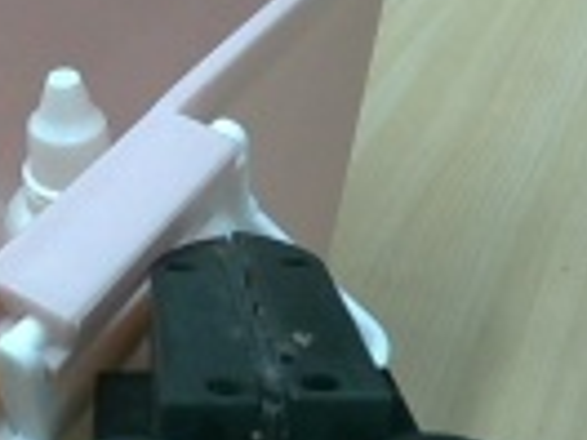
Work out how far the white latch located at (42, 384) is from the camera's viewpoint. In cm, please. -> 7.4 cm
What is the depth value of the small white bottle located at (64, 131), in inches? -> 7.3 in
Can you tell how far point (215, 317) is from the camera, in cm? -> 8.5 cm
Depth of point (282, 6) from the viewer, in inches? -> 4.4 in
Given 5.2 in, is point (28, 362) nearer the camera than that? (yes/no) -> yes
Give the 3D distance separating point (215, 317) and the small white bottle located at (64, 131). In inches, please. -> 4.4 in
